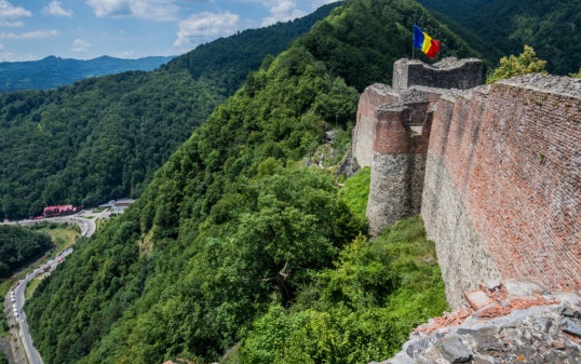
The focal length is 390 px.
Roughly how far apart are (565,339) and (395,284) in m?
9.58

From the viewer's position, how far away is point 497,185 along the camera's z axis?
9.14 meters

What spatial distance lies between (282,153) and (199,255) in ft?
43.3

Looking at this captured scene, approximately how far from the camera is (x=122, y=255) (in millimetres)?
55631

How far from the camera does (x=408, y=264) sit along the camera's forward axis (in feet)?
48.8

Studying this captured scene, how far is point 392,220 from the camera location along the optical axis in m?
17.7

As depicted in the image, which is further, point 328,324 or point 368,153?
point 368,153

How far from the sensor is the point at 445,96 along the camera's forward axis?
14257 mm

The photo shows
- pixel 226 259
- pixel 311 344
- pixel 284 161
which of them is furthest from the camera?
pixel 284 161

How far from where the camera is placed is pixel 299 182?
1969 cm

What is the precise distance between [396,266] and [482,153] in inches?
244

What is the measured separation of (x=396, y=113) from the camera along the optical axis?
16.2 m

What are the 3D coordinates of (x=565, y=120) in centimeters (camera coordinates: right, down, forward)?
(466, -104, 632)

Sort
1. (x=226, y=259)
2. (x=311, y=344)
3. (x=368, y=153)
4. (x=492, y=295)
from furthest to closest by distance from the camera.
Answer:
(x=368, y=153)
(x=226, y=259)
(x=311, y=344)
(x=492, y=295)

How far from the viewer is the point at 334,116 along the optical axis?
4005 cm

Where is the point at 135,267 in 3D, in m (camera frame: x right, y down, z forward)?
(-19.23, 10.56, 51.01)

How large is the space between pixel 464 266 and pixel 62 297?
73489mm

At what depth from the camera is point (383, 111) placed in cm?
1642

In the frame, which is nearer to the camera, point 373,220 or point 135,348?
point 373,220

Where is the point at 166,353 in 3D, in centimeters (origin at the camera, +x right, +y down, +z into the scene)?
(-678, 947, 2272)

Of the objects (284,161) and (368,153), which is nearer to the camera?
(368,153)

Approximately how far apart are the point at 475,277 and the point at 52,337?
238 ft

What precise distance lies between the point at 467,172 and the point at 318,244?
304 inches
